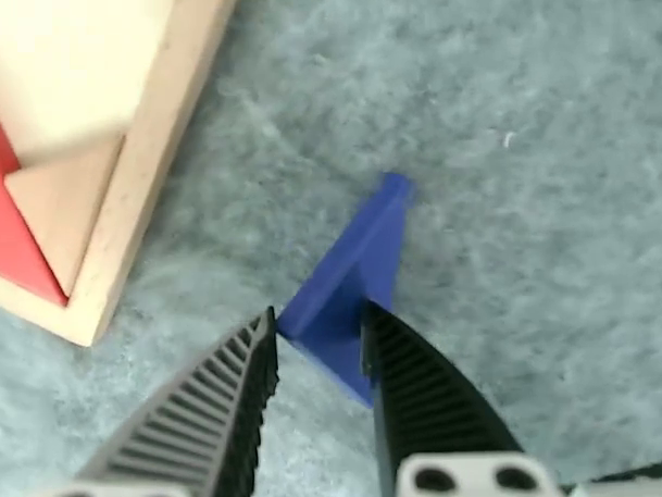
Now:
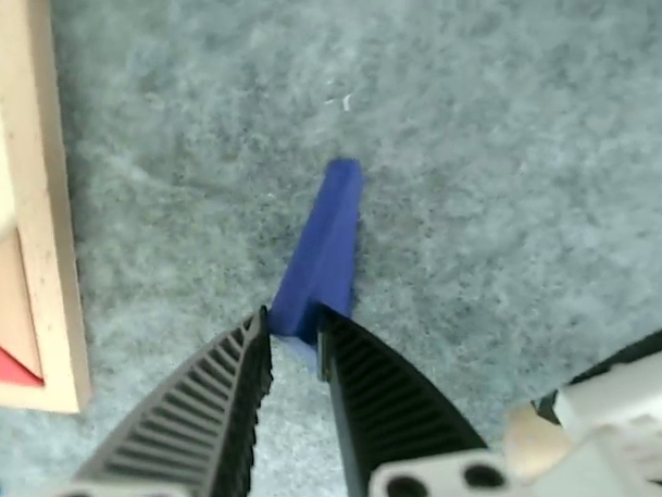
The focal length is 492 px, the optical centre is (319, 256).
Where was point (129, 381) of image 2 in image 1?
[154, 333]
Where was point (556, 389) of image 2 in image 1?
[576, 485]
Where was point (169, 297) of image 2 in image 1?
[237, 264]
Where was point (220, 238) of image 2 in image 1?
[321, 224]
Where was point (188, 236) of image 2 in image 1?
[288, 210]
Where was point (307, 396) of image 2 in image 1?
[330, 412]
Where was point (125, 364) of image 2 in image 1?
[157, 315]
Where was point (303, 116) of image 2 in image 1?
[459, 136]
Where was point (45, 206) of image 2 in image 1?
[165, 125]
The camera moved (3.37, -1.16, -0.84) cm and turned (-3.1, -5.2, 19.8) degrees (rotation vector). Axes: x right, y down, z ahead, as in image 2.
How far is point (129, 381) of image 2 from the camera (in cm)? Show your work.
Same point in image 1: (154, 333)
Lens distortion: small
With the camera's turn undone = (154, 333) rotated by (3.1, 5.2, -19.8) degrees = (233, 347)
Parallax in x = 233 - 129 = 104 px
Pixels from centre = 233 - 319 = -86 px
Depth = (focal length × move right - pixels from centre × move ahead) / parallax = (492 × 3.37 - (-86) × (-0.84)) / 104 = (1658.04 - 72.24) / 104 = 1585.8 / 104 = 15.2 cm
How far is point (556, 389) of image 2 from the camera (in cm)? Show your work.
Same point in image 1: (576, 485)
Lens distortion: small
With the camera's turn undone = (576, 485) rotated by (3.1, 5.2, -19.8) degrees = (692, 355)
Parallax in x = 692 - 556 = 136 px
Pixels from centre = 692 - 319 = 373 px
Depth = (focal length × move right - pixels from centre × move ahead) / parallax = (492 × 3.37 - 373 × (-0.84)) / 136 = (1658.04 - (-313.32)) / 136 = 1971.36 / 136 = 14.5 cm
